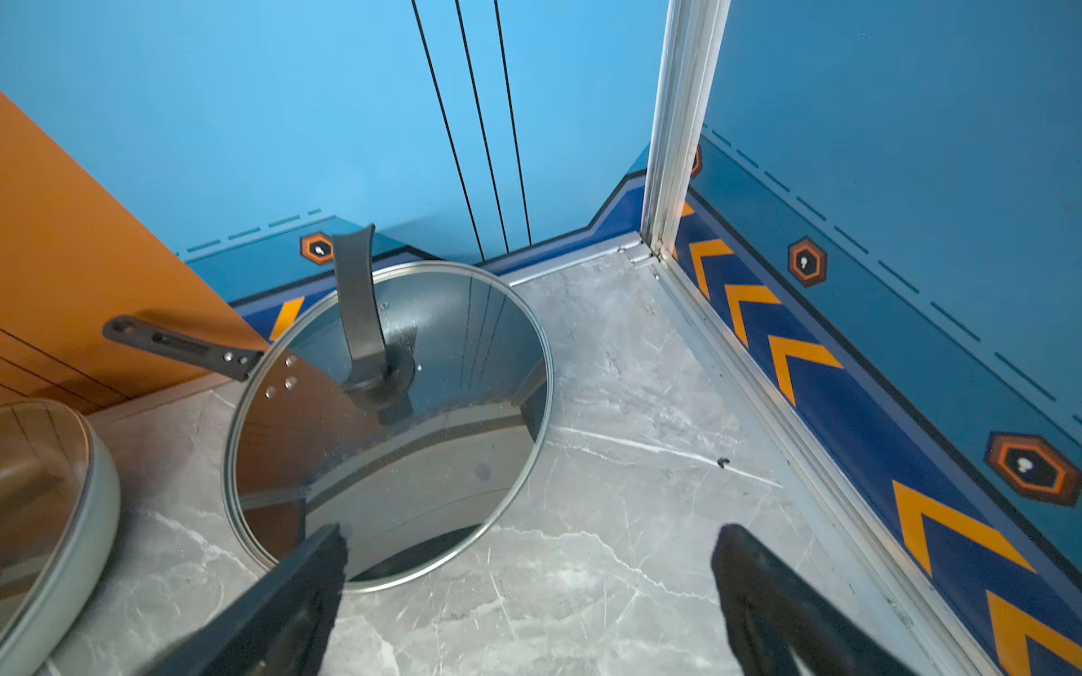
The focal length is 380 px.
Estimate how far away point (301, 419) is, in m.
0.398
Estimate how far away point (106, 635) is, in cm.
35.0
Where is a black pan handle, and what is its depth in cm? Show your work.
Location: (125, 329)
Edge pixels: (103, 327), (254, 367)
Size in pixels = √((254 − 103)² + (367 − 327)²) = 156 px
True size ≈ 16.9 cm
Distance = focal length × true size / size in pixels = 380 × 16.9 / 156 = 41.2 cm
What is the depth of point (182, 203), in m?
0.383
